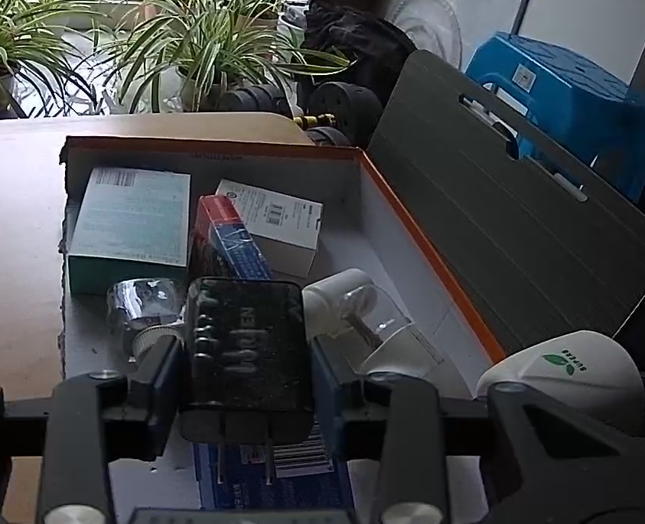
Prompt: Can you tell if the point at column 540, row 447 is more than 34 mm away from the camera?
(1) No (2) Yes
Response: 2

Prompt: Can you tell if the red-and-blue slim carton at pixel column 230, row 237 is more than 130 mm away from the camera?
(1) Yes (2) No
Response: 1

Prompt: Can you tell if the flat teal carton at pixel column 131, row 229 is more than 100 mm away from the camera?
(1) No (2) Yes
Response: 2

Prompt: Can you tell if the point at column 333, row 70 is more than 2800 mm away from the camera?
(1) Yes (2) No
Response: 2

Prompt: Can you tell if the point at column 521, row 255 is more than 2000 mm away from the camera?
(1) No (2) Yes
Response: 1

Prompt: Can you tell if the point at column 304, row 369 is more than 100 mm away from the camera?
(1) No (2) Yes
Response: 2

